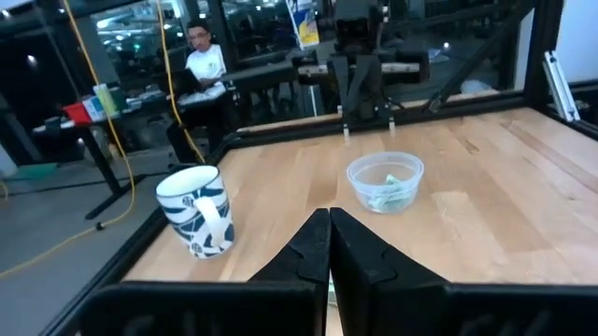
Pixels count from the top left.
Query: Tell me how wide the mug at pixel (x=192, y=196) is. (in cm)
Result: 7.5 centimetres
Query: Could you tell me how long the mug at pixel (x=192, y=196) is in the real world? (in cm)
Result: 12.3 centimetres
